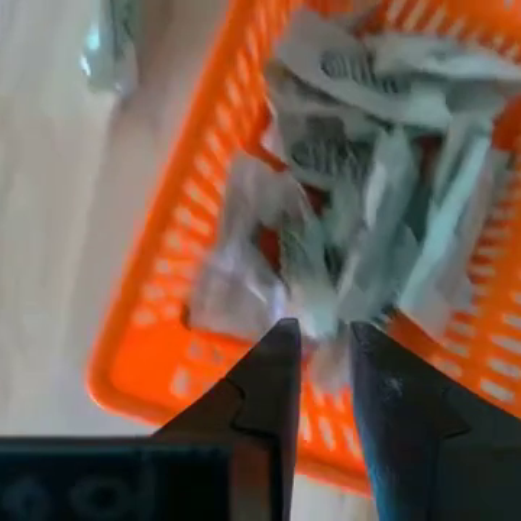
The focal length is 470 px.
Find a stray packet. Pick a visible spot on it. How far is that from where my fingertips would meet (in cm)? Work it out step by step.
Where the fingertips would meet: pixel (330, 347), depth ≈ 11.0 cm
Stray packet: pixel (320, 51), depth ≈ 15.0 cm
Forward = object depth − fingertip depth = 15.0 − 11.0 = 4.0 cm
Right of the fingertips ≈ 0.1 cm
Down from the fingertips ≈ -8.8 cm
Distance = √(forward² + right² + down²) = √(4.0² + 0.1² + (-8.8)²) = 9.7 cm
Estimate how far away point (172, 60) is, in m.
0.163
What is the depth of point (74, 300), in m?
0.160
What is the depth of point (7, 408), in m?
0.158
